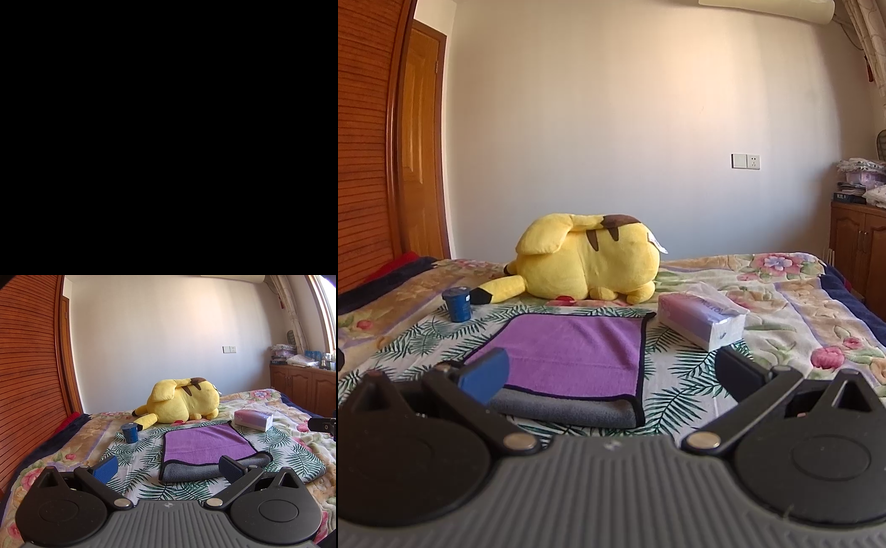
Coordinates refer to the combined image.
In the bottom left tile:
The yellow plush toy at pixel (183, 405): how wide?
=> Around 21.3 cm across.
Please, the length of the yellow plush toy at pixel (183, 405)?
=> Estimated 38.1 cm.
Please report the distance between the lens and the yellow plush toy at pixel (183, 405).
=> Estimated at 77.8 cm.
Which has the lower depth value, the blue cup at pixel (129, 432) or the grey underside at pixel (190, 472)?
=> The grey underside, it seems.
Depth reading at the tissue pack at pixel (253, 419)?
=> It's about 55.3 cm away.
